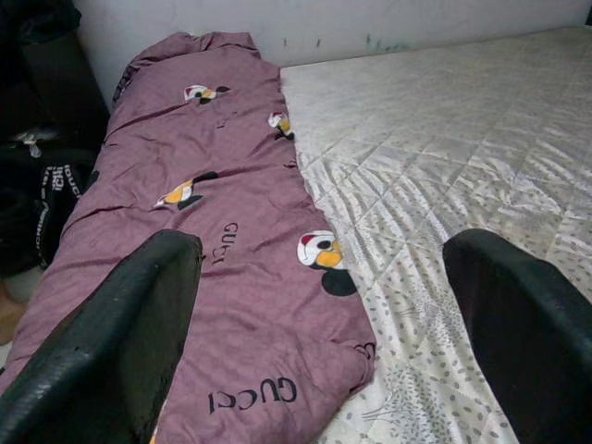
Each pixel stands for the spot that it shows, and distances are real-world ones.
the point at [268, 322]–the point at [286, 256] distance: 118 millimeters
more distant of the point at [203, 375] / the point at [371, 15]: the point at [371, 15]
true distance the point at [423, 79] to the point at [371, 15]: 348 millimeters
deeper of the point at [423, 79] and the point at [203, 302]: the point at [423, 79]
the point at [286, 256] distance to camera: 567 millimeters
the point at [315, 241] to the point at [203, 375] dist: 266 millimeters
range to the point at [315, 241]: 592 millimeters
